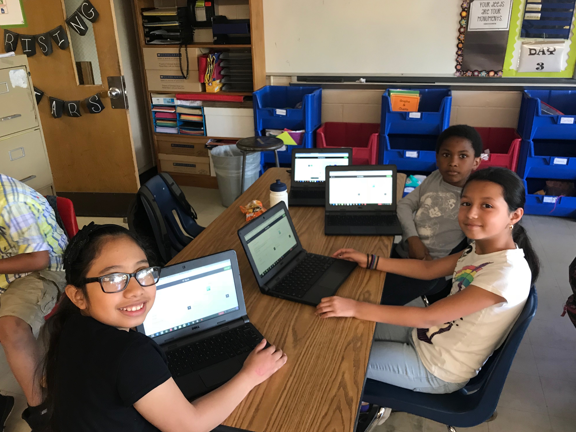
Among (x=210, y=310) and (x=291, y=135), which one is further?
(x=291, y=135)

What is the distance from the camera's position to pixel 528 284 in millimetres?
1211

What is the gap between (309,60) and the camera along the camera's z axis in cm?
400

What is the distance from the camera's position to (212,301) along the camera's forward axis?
1.25m

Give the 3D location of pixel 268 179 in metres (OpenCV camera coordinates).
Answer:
(-0.11, -0.21, 2.52)

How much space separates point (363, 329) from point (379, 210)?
86 centimetres

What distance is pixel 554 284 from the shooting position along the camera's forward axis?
2740 millimetres

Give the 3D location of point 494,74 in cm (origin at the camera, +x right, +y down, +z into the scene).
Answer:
(171, -117, 366)

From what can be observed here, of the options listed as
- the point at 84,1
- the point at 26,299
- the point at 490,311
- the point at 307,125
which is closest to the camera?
the point at 490,311

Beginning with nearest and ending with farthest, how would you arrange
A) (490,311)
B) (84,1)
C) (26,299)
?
(490,311) → (26,299) → (84,1)

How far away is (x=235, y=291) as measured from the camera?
50.4 inches

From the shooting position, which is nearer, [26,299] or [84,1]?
[26,299]

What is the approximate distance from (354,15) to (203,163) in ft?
6.33

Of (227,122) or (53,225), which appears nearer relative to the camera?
(53,225)

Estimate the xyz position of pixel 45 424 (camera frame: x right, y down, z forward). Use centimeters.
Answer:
(-87, 75, 159)

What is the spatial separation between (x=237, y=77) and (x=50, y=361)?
11.5ft

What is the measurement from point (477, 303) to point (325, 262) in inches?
21.6

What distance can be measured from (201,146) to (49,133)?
131 centimetres

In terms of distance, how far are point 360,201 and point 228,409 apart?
1233 millimetres

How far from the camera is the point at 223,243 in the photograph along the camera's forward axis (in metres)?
1.76

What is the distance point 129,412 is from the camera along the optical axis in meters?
0.88

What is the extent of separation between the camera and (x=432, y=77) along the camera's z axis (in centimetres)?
377

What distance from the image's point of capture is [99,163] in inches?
147
